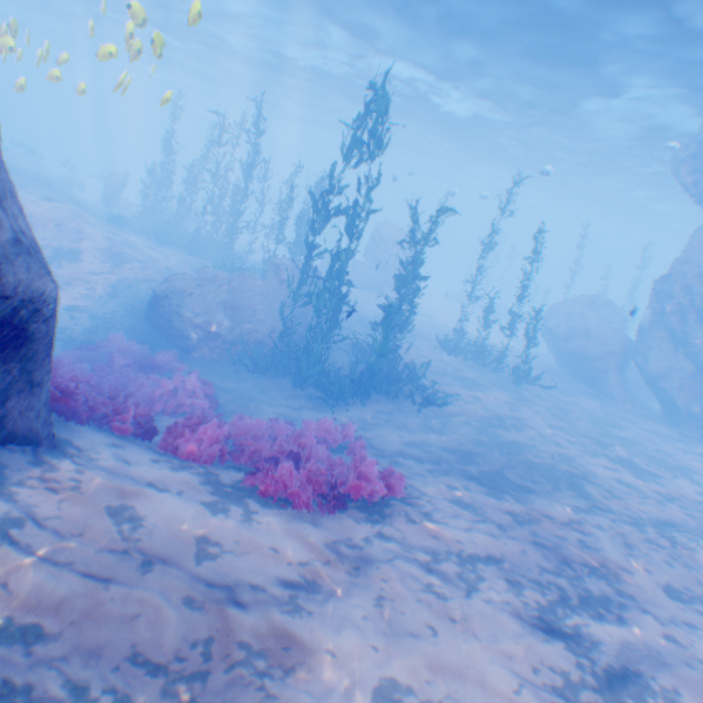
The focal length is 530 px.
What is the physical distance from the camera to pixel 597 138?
31088 millimetres

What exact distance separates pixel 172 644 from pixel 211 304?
42.6 feet

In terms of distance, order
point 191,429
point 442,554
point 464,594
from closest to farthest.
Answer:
point 464,594
point 442,554
point 191,429

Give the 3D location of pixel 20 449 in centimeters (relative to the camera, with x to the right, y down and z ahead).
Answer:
(-352, 101, 560)

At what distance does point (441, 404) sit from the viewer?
596 inches

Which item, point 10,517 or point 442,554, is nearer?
point 10,517

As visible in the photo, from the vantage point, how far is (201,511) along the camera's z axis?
6.09 meters

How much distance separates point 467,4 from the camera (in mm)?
18888

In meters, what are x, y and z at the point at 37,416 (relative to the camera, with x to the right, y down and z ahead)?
(-3.55, 0.70, 5.92)

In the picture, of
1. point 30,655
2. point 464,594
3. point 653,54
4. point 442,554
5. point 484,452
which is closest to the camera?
point 30,655

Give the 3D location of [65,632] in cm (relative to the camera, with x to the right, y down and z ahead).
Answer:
(-211, 204, 404)

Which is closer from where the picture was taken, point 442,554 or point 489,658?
point 489,658

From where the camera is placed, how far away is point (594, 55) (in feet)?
66.9

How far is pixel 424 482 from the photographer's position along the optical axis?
951 centimetres

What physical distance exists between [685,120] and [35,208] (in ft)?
95.5

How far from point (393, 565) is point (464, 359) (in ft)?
49.7

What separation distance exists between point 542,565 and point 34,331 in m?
6.88

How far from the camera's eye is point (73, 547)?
4.76 meters

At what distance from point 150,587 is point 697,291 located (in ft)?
70.2

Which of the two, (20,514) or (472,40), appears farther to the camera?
(472,40)

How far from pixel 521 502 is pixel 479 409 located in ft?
18.9

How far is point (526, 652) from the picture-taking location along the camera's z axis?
5.70 meters

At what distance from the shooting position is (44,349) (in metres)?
5.76
